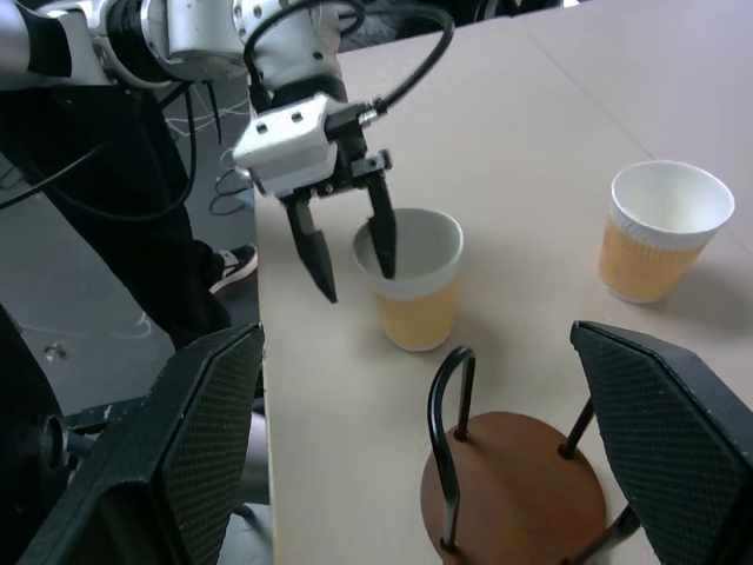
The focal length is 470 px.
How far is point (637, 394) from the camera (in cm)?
7.9
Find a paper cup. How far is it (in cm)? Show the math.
Pixel: (671, 206)
Edges: (605, 282), (695, 168)
Apparent size = √((695 − 605)² + (282 − 168)²) = 145 px
Real size ≈ 9.9 cm
Distance = focal length × real size / apparent size = 470 × 9.9 / 145 = 32.1 cm
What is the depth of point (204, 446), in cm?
7.1
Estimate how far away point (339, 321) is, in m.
0.38
